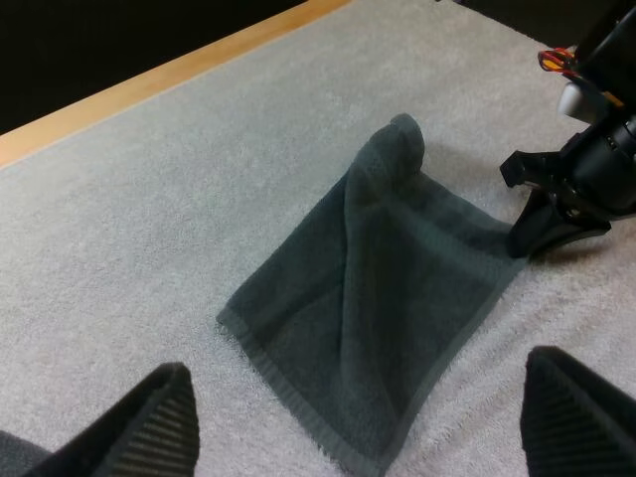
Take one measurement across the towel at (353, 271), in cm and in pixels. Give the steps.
Real size ≈ 17.3 cm
Edges: (300, 224), (451, 357)
Size in the image = √((451 − 300)² + (357 − 224)²) = 201 px
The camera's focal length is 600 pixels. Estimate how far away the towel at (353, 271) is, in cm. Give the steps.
Distance = focal length × real size ÷ size in the image = 600 × 17.3 ÷ 201 = 51.6 cm
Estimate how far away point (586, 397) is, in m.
0.081
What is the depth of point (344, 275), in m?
0.498
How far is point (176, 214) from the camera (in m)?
0.561
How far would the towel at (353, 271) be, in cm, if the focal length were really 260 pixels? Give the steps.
Distance = focal length × real size ÷ size in the image = 260 × 17.3 ÷ 201 = 22.4 cm
